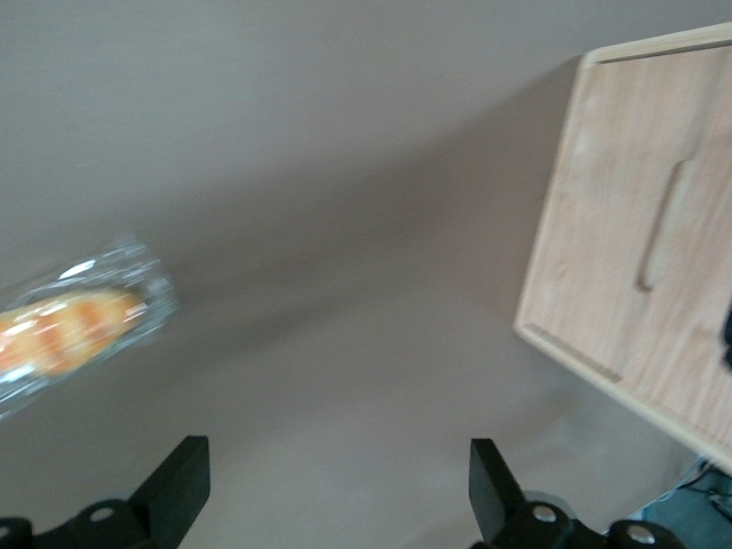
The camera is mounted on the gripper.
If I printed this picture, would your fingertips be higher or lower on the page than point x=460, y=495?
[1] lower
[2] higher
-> 2
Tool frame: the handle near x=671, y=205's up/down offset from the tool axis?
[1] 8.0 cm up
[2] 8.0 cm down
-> 1
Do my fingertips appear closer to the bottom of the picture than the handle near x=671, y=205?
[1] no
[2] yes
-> 2
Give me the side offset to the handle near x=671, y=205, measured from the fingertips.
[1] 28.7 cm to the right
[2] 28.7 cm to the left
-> 1
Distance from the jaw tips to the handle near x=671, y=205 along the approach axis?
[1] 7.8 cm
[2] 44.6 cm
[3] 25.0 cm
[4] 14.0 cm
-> 3
